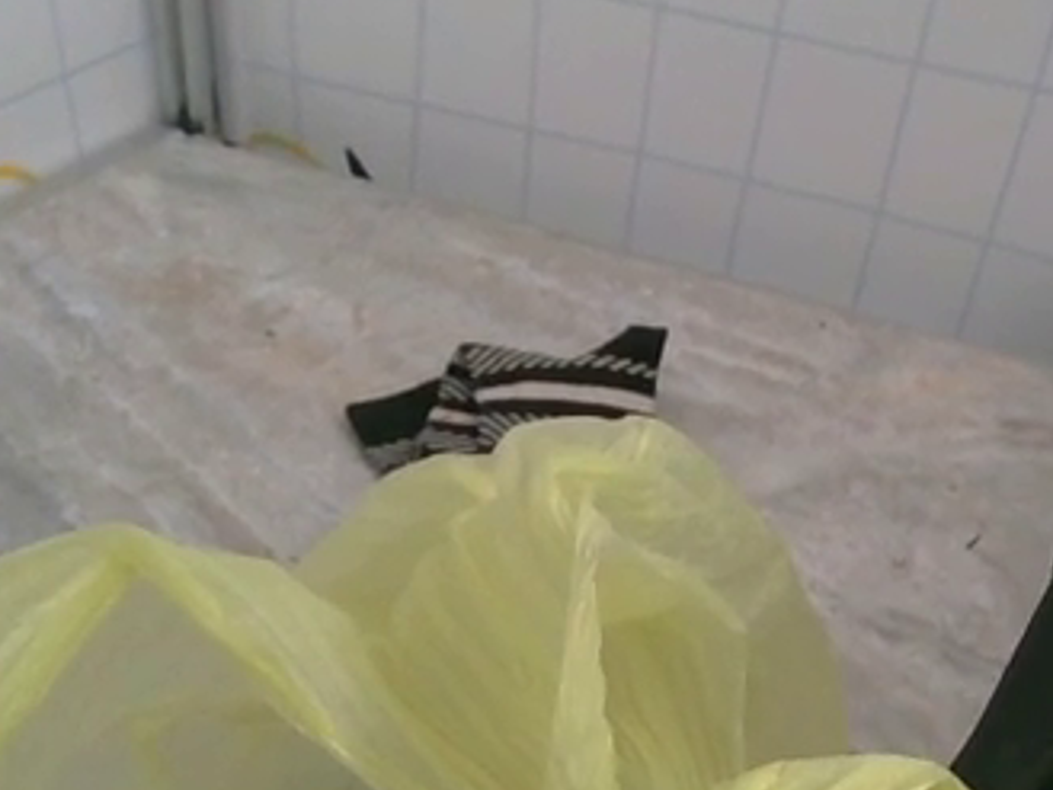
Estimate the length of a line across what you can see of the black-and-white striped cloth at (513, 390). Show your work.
Physical span ≈ 13.5 cm
Edge pixels: (349, 423), (656, 363)
Span in the image = √((656 − 349)² + (423 − 363)²) = 313 px
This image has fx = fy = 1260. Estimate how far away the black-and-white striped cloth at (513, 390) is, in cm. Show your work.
Distance from the camera = focal length × physical span ÷ span in the image = 1260 × 13.5 ÷ 313 = 54.3 cm
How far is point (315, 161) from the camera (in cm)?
82.4
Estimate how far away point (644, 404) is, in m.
0.542
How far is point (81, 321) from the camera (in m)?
0.574
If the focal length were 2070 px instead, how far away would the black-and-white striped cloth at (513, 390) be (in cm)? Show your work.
Distance from the camera = focal length × physical span ÷ span in the image = 2070 × 13.5 ÷ 313 = 89.3 cm
